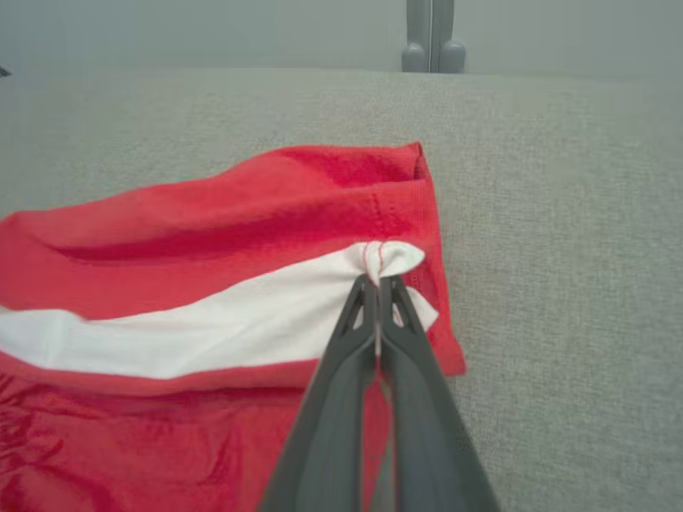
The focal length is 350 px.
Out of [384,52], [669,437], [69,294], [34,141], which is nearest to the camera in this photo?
[669,437]

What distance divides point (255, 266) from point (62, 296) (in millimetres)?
109

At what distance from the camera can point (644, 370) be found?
13.5cm

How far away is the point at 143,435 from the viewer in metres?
0.157

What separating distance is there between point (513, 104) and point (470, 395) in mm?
203

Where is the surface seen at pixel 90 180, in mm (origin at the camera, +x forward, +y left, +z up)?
(262, 182, 55)

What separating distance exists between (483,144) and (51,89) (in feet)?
1.419

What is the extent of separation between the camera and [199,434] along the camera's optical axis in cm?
15.3

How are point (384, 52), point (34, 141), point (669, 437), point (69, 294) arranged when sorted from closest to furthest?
point (669, 437), point (69, 294), point (34, 141), point (384, 52)

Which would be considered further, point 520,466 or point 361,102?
point 361,102

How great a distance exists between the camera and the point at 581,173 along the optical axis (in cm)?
19.5

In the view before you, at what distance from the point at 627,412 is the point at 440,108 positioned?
0.692ft

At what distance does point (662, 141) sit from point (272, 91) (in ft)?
0.930

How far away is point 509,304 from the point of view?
159 millimetres

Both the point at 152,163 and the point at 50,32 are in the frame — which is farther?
the point at 50,32

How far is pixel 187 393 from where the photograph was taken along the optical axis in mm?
162

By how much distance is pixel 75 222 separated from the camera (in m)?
0.208

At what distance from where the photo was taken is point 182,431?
15.6 cm

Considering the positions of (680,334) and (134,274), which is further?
(134,274)

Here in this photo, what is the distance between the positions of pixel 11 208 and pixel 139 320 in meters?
0.174

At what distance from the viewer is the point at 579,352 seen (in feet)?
0.469

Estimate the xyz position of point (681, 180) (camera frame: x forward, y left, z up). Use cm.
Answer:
(18.3, -19.5, 4.3)

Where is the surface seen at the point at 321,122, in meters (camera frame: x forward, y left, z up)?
(0.259, 0.014, 0.099)
